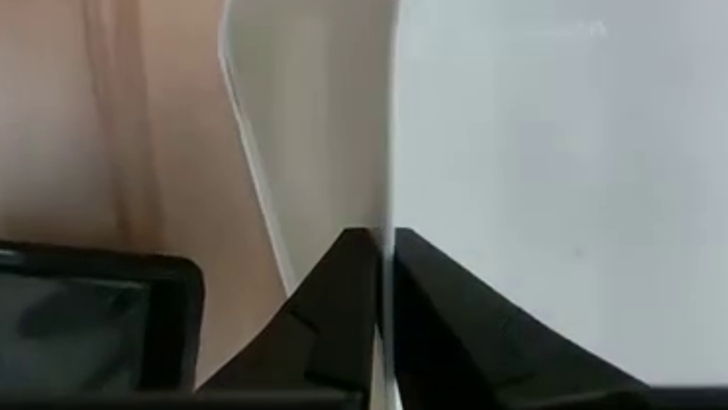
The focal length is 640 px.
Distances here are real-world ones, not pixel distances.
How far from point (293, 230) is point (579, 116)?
13.3 cm

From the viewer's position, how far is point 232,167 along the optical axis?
265 mm

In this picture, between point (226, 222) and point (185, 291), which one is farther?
point (226, 222)

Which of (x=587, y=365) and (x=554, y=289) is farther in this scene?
(x=554, y=289)

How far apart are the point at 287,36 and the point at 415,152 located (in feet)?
0.20

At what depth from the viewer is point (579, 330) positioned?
0.18 meters

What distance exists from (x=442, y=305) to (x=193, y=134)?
203 millimetres

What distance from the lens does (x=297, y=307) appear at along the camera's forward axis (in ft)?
0.25

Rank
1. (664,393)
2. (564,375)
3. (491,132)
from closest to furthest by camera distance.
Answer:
(664,393) → (564,375) → (491,132)

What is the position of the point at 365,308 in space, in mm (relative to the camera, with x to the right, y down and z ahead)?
(0, 12, 77)

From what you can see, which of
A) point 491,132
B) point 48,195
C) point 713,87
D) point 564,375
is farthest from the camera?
point 48,195

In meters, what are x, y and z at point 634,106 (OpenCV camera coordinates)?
(0.074, -0.027, 0.177)

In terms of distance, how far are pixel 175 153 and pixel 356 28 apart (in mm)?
115

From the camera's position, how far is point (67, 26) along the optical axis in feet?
0.79

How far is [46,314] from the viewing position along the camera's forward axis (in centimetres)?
21.8

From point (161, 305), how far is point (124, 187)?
65 mm

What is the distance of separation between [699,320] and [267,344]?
0.566 ft

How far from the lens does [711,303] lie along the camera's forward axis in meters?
0.20

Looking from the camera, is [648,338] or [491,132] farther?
[648,338]

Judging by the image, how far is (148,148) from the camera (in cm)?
25.5

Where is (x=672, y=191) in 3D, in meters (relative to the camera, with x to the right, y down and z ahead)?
(0.087, -0.004, 0.186)

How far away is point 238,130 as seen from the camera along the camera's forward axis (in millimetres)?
265

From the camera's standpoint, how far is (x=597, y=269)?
0.18 metres
